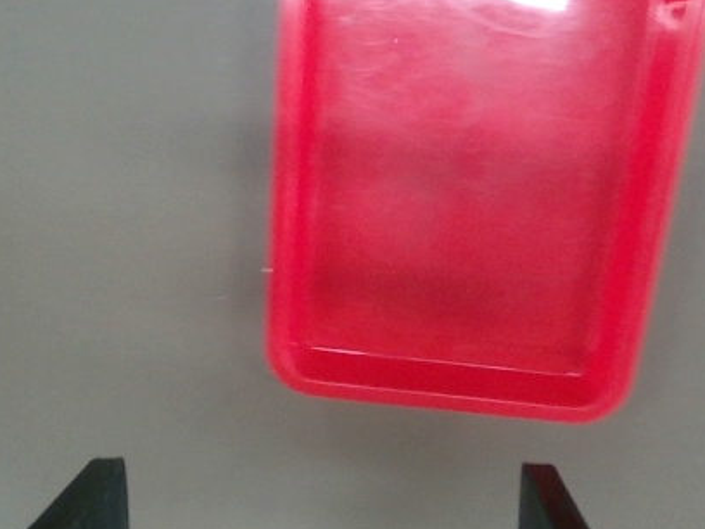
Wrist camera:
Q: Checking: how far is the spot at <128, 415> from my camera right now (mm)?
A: Its depth is about 554 mm.
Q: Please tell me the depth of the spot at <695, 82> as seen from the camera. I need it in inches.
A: It's 16.0 in away.
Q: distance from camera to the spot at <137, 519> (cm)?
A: 58.7 cm or so.
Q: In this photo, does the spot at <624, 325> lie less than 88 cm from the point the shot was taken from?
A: Yes.
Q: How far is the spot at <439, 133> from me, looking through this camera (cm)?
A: Somewhere near 45.6 cm.
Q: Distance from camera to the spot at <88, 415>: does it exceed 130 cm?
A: No.
